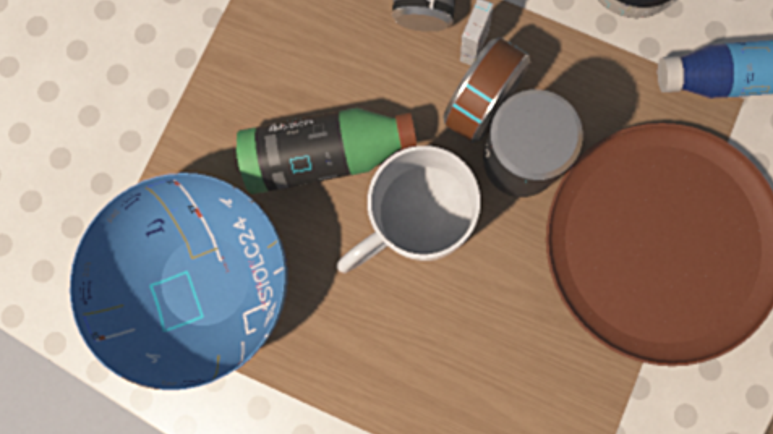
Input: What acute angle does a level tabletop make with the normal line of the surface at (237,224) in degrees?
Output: 47 degrees
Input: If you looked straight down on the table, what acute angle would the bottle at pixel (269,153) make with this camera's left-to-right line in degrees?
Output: 10 degrees
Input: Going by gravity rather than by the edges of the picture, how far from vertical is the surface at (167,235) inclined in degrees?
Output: 52 degrees
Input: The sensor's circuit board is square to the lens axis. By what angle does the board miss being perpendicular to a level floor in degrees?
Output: 84 degrees
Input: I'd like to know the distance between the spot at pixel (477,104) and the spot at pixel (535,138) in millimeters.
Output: 68 mm
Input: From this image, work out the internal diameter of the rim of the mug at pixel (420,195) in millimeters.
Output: 79 mm
